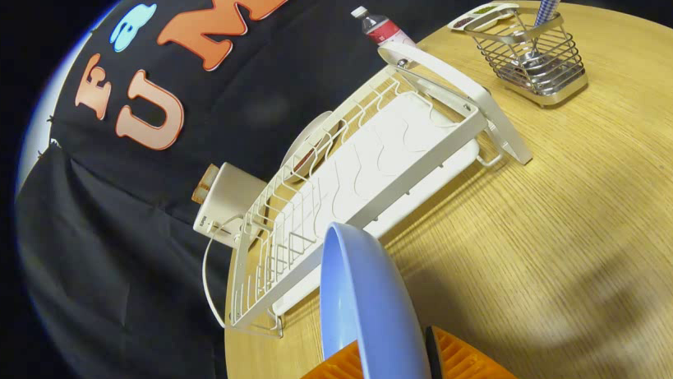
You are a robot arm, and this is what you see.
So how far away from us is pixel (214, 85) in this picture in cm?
Depth: 68.7 cm.

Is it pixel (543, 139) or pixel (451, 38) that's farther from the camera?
pixel (451, 38)

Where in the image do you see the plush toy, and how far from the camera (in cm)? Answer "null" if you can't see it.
null

